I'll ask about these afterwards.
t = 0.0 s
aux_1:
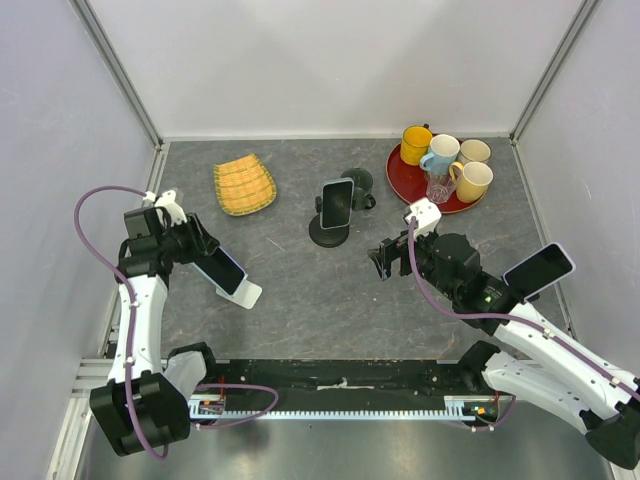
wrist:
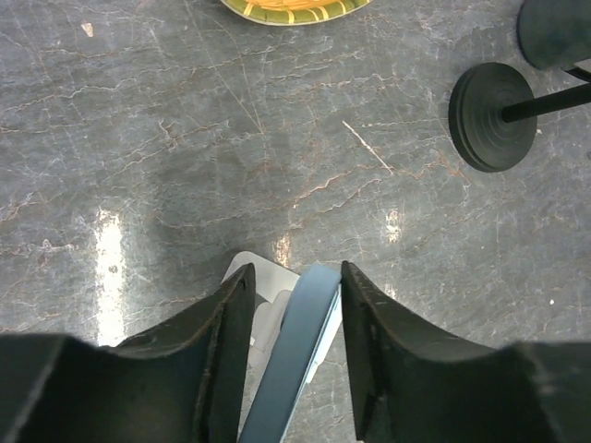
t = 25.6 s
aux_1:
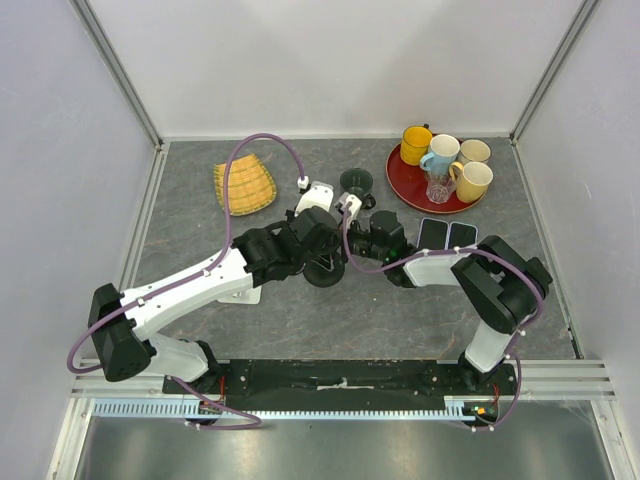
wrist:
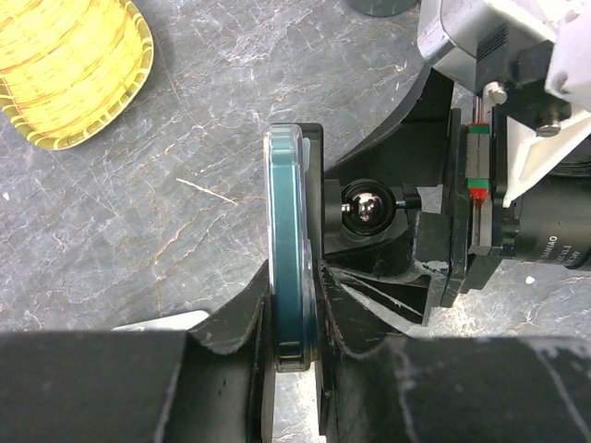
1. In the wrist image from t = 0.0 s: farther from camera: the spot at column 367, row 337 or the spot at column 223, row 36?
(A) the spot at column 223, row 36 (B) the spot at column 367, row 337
(A)
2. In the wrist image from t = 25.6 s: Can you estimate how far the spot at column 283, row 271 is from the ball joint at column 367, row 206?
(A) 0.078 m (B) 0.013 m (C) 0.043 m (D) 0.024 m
(A)
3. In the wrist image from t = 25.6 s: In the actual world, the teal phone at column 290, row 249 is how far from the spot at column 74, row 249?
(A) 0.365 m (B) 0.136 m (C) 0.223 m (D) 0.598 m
(A)
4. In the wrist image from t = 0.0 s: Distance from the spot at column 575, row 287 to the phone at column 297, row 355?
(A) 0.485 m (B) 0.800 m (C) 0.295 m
(A)
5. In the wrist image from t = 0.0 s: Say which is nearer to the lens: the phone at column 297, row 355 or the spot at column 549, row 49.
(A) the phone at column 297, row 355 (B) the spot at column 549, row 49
(A)
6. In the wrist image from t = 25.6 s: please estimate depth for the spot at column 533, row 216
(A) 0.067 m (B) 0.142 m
(B)
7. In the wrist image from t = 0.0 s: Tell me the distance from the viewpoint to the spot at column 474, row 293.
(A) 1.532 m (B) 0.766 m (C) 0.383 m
(C)
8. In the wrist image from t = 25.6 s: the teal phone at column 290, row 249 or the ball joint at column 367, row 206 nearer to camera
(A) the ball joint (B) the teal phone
(B)
